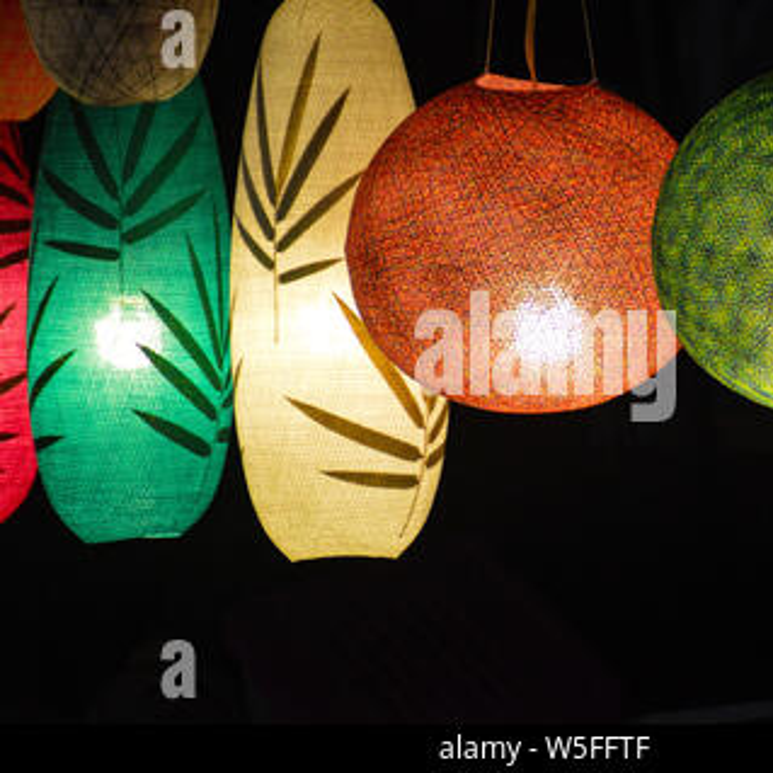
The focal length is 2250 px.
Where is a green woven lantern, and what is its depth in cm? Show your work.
Location: (129, 318)
Edge pixels: (129, 110), (129, 536)
Size in pixels = 536 − 110 = 426 px
Real size ≈ 35.0 cm
Depth = focal length × real size / size in pixels = 2250 × 35.0 / 426 = 184.9 cm
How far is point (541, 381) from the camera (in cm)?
154.2
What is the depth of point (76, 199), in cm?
186.3
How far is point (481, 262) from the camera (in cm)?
149.2
